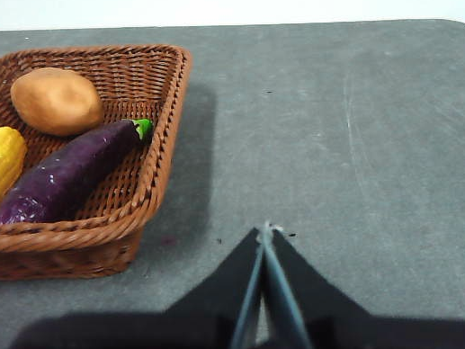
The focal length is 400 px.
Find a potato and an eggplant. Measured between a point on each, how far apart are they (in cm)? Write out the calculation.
Potato: at (55, 100), depth: about 33.3 cm
Eggplant: at (49, 194), depth: about 25.0 cm
Gap in the image plane: about 8.0 cm
Depth gap = 33.3 - 25.0 = 8.3 cm
Total distance = sqrt(gap in the image plane^2 + depth gap^2) = sqrt(8.0^2 + 8.3^2) = 11.5 cm
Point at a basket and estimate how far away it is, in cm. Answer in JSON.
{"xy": [140, 80], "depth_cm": 43.2}
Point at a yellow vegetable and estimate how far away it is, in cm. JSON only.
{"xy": [1, 149], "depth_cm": 29.7}
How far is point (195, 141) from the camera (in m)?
0.395
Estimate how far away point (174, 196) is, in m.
0.327
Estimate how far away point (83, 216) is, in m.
0.295
